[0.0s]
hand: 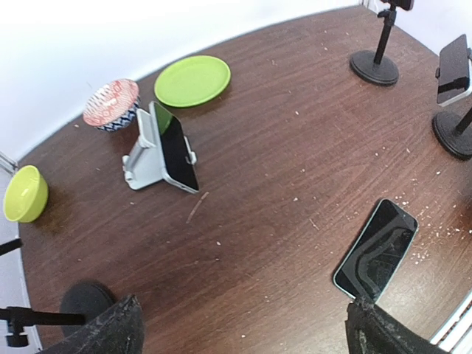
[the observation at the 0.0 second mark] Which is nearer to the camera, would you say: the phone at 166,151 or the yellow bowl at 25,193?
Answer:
phone
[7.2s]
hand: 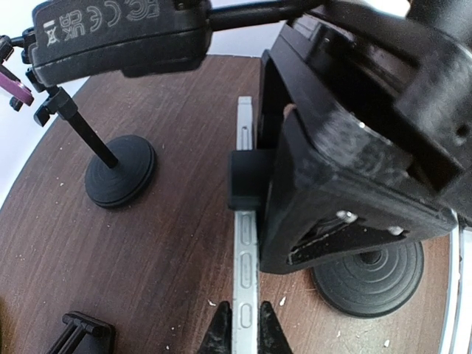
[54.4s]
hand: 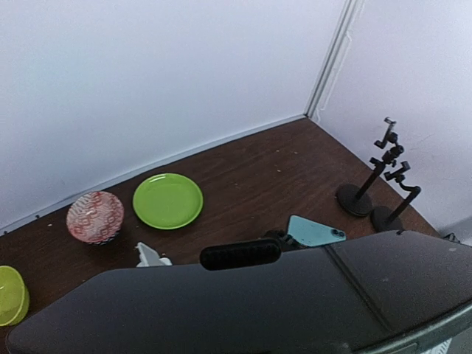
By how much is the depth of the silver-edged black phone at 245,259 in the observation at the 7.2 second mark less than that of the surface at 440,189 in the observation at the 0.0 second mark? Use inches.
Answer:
9.8
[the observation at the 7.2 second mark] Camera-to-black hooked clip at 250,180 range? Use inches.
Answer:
3.3
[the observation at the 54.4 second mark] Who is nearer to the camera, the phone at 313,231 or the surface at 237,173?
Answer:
phone at 313,231
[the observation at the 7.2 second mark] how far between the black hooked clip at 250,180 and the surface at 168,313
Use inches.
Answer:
8.1
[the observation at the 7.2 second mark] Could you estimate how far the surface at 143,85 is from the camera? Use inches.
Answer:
16.1
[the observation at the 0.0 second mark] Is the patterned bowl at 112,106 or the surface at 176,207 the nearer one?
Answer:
surface at 176,207
